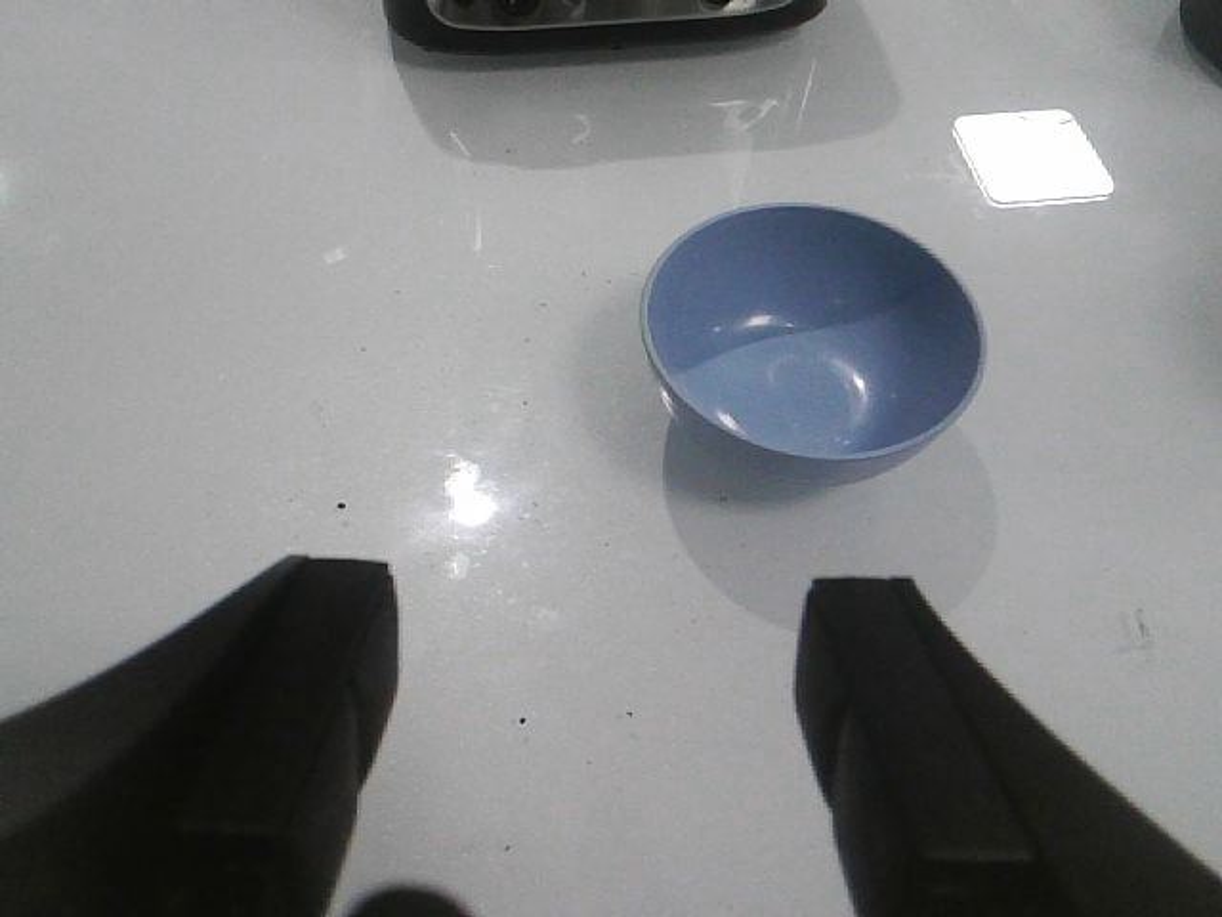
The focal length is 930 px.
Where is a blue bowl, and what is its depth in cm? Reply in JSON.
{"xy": [812, 339], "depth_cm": 43.1}
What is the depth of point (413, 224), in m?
0.481
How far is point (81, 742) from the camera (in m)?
0.074
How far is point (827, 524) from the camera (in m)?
0.378
